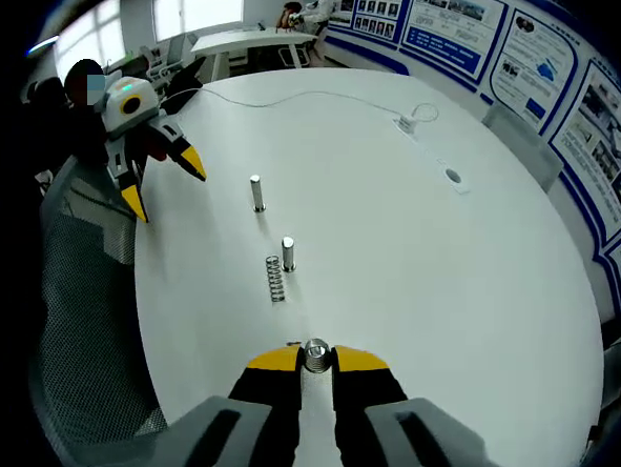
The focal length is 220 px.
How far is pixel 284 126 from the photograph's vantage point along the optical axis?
42.0 cm

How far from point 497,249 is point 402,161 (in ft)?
0.820

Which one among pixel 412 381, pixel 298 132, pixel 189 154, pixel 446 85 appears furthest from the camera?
pixel 446 85

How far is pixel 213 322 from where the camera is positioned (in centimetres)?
21.3

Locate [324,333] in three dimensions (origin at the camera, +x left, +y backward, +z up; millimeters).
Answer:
(-14, -217, -106)

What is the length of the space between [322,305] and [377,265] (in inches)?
3.43

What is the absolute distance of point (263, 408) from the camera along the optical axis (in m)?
0.048

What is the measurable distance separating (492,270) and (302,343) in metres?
0.321

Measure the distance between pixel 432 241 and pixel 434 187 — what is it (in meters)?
0.127

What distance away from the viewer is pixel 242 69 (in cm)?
268.8

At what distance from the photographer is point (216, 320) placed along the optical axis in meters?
0.215

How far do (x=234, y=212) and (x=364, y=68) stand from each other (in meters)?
3.465

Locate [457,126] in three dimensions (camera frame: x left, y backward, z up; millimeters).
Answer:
(-482, -556, 363)

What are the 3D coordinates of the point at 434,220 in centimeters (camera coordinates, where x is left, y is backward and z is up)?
(-19.7, -31.5, 2.3)

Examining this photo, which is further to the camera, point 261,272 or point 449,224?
point 449,224

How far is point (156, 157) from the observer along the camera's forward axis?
0.803 ft

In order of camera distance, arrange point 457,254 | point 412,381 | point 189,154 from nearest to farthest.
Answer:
point 412,381
point 189,154
point 457,254

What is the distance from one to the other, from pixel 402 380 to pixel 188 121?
2.121ft

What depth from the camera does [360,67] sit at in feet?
8.610

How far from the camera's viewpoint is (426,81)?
179.9cm

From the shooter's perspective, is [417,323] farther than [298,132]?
No

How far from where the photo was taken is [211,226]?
27.9cm

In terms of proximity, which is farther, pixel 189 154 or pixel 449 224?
pixel 449 224
